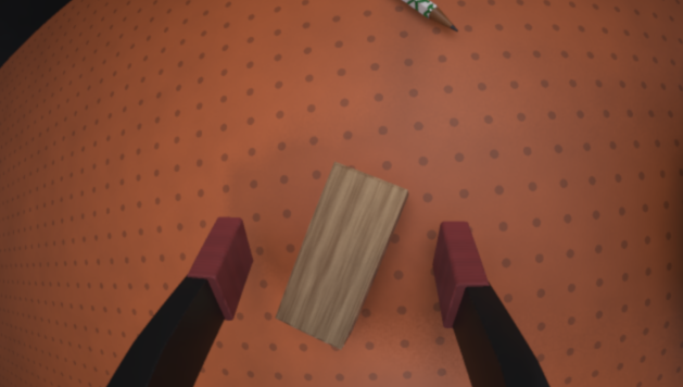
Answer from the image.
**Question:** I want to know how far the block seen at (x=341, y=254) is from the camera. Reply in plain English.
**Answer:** I'd say 123 millimeters.

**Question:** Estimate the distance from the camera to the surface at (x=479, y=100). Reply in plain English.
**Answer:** The surface at (x=479, y=100) sits about 141 millimeters away.

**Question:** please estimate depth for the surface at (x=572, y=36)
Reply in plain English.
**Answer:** Around 132 millimeters.

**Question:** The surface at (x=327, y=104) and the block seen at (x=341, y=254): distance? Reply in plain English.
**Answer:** It's about 72 millimeters.

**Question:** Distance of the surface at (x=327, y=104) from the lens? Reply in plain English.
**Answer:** Somewhere near 156 millimeters.

